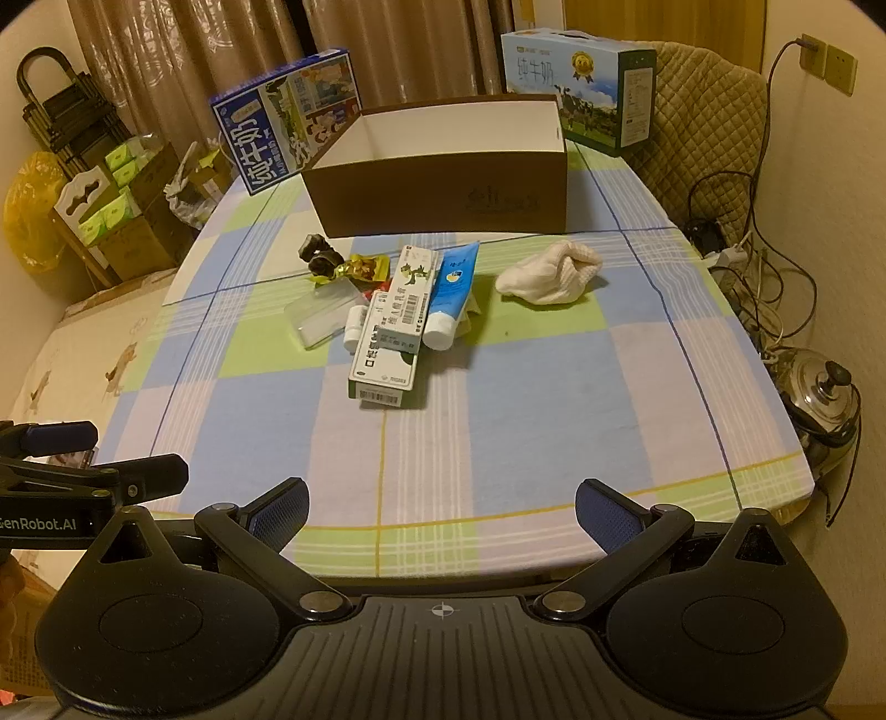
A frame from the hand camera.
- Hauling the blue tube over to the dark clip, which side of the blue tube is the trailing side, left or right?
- right
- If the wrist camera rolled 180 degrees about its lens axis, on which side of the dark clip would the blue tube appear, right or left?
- left
